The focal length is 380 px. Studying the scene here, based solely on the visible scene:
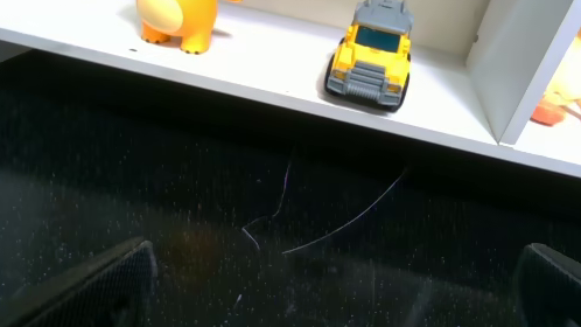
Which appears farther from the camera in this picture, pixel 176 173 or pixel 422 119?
pixel 176 173

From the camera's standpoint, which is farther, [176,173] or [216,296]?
[176,173]

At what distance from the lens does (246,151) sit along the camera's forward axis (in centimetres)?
39.0

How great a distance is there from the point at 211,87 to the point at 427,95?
19.0 centimetres

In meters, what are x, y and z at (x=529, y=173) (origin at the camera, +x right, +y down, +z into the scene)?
(0.279, 0.012, 0.425)

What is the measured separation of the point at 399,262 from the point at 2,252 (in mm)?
282

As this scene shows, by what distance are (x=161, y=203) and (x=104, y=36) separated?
158mm

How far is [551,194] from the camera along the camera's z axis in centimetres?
39.7

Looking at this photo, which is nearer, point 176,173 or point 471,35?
point 176,173

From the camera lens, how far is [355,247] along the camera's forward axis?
30.6cm

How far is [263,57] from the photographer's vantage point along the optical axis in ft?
1.143

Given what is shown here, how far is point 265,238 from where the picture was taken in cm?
30.2

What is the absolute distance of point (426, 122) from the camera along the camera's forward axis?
0.294 m

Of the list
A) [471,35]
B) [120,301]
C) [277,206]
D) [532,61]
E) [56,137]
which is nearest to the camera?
[120,301]

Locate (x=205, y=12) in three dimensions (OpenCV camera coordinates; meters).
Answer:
(-0.069, -0.124, 0.311)

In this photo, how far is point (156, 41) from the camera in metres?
0.338

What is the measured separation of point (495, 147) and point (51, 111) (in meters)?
0.423

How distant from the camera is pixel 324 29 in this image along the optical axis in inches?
17.02

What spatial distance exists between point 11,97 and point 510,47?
0.489 m

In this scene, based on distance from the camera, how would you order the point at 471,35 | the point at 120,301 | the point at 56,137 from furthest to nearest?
the point at 471,35, the point at 56,137, the point at 120,301

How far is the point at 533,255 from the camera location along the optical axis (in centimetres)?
8.9

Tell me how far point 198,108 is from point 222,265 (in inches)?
8.69

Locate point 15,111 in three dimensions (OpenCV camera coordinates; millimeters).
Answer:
(-276, -53, 393)
